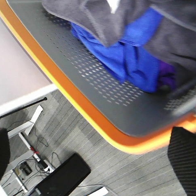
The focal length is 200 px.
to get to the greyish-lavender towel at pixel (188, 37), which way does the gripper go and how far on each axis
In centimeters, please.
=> right by 15.0; up by 3.7; forward by 20.6
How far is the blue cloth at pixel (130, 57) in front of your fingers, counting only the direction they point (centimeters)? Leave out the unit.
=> 26.8
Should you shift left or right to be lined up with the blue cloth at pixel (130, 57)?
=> right
